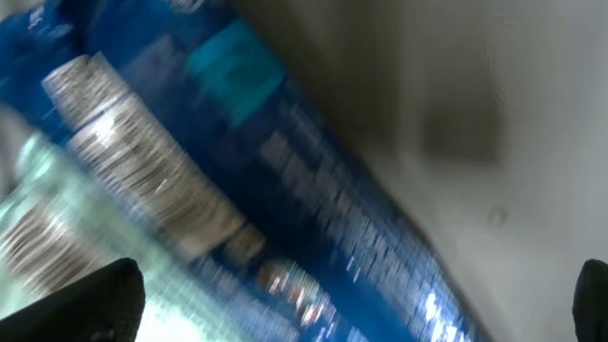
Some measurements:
Question: The pale green crinkly plastic packet at (54, 232) would fall on which page of a book spread, left or right, if the image is printed as-is?
Answer: left

Question: Moving the printed black barcode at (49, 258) away from the photo's centre by pushing: which side is the pusher on, right or left?
Answer: right

Question: Taking rightward in the camera view as positive, is the sideways position of the printed black barcode minus that of the gripper positive or negative?
Answer: negative

